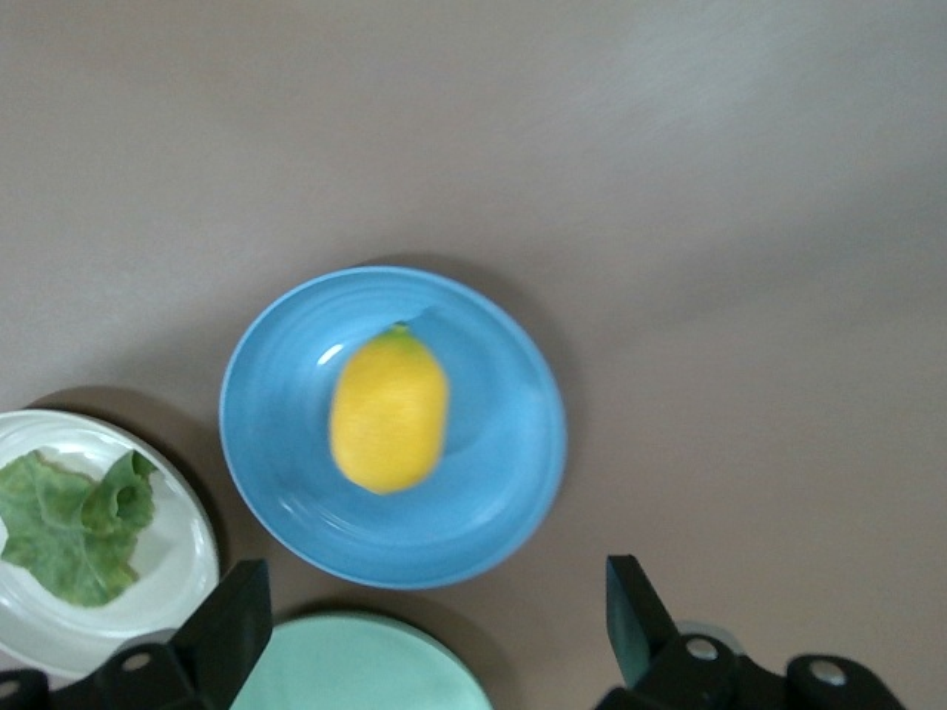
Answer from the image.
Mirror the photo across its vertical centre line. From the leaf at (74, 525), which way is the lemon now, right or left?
left
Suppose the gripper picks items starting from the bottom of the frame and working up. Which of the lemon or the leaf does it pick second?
the lemon
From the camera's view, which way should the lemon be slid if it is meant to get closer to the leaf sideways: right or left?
left
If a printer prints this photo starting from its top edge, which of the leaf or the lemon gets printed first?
the lemon
